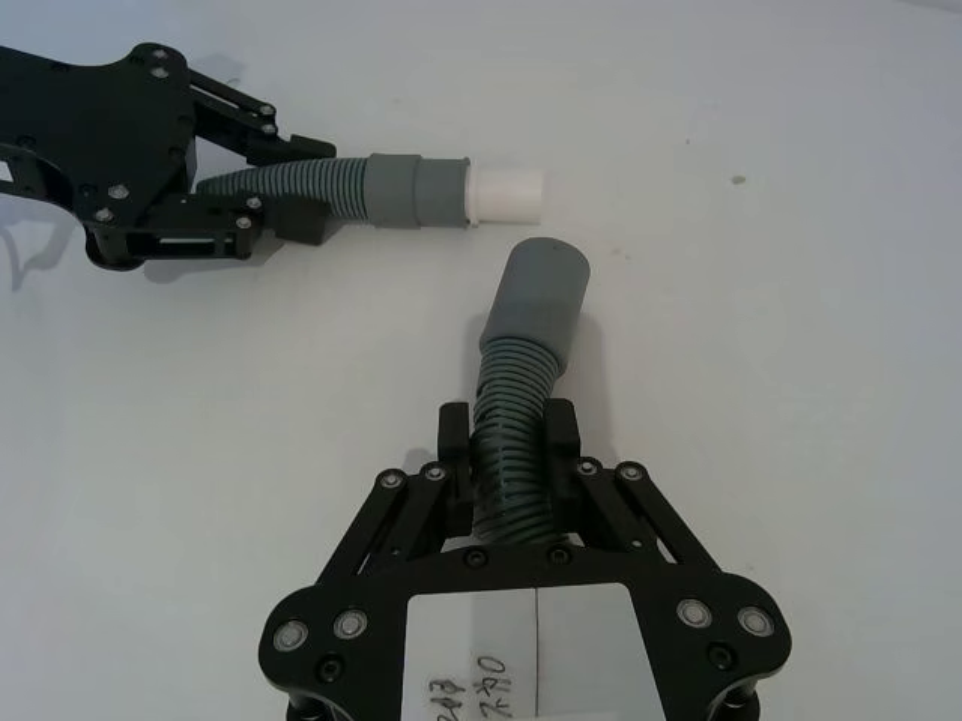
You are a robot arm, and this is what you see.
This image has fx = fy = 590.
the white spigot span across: 1.7 cm
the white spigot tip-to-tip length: 2.4 cm
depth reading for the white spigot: 19.5 cm
